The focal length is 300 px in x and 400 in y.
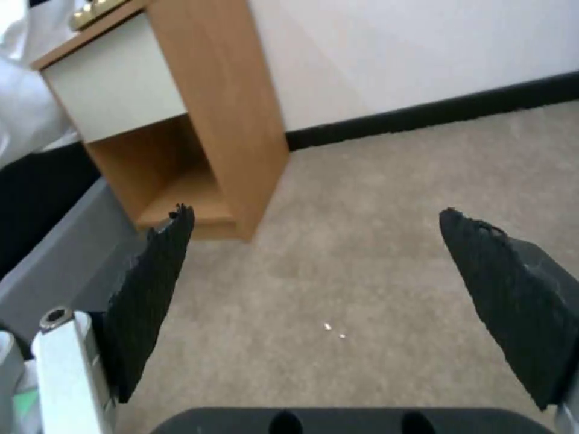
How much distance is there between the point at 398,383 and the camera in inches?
16.20

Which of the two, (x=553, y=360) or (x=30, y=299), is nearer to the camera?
(x=553, y=360)

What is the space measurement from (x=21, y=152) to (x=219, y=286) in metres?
0.505

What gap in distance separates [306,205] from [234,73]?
0.298 m

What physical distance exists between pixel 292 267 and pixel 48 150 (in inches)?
26.27

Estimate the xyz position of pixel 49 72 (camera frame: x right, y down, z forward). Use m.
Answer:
(-0.537, -0.244, 0.647)

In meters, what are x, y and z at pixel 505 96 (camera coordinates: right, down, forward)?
(0.494, -0.210, 0.669)

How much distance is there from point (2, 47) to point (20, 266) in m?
0.389

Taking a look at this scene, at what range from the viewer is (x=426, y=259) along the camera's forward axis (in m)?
0.520

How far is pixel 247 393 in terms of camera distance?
0.484 meters

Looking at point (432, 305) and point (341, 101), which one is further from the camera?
point (341, 101)

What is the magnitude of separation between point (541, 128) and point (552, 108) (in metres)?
0.063

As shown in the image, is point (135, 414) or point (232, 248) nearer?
point (135, 414)

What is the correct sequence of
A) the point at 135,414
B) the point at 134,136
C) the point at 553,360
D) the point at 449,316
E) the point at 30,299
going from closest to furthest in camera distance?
the point at 553,360, the point at 449,316, the point at 135,414, the point at 30,299, the point at 134,136

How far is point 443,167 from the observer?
0.650m

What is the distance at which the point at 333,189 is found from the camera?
2.433 ft

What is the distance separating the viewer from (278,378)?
18.94 inches

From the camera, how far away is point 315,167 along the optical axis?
84.0cm

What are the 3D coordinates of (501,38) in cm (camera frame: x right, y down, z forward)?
(44.8, -28.7, 61.6)

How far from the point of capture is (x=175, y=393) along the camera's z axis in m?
0.532

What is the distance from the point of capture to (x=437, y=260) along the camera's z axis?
510mm

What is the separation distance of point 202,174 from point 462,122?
72.8 centimetres

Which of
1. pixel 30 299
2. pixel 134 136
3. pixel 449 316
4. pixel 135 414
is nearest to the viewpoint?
pixel 449 316
